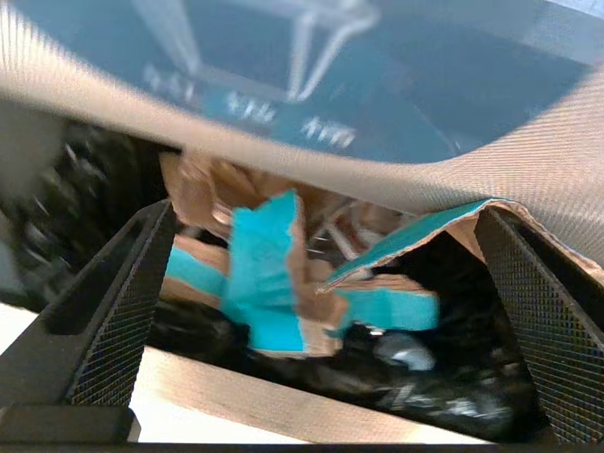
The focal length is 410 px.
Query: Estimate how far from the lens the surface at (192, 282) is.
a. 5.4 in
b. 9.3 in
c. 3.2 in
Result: b. 9.3 in
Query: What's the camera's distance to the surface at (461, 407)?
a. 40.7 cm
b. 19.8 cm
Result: b. 19.8 cm
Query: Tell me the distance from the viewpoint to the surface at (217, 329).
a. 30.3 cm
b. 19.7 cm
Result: b. 19.7 cm
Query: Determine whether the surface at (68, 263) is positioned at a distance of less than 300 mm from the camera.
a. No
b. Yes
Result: b. Yes
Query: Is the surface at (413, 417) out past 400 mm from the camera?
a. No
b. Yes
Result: a. No
